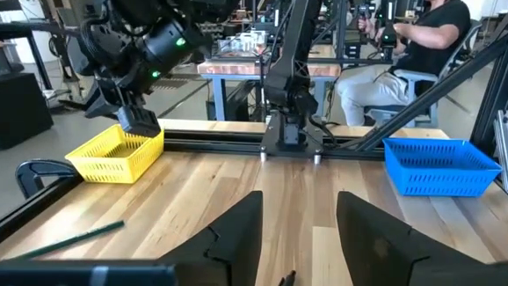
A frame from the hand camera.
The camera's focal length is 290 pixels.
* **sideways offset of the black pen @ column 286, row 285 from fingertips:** 0.1 in left
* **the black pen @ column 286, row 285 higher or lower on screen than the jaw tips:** lower
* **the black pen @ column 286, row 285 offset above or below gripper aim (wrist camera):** 7.1 in down
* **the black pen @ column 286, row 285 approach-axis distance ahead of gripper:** 5.7 in
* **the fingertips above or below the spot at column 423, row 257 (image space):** above
